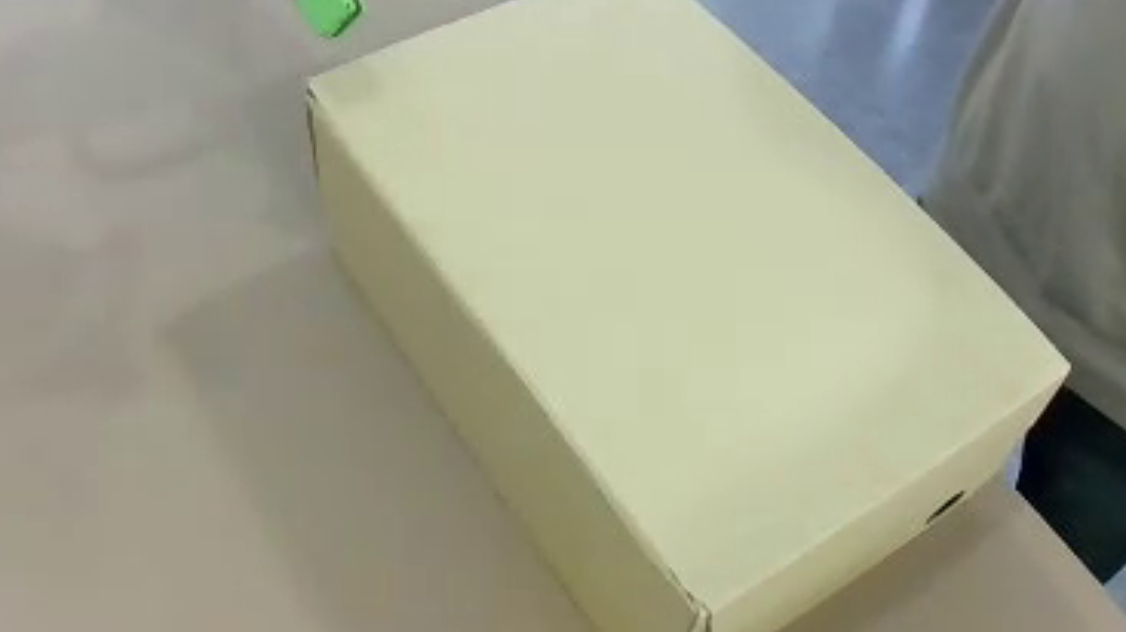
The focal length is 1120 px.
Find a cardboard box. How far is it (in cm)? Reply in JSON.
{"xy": [725, 369], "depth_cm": 41.9}
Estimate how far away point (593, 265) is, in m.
0.454
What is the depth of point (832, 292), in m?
0.426
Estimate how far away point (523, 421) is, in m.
0.451
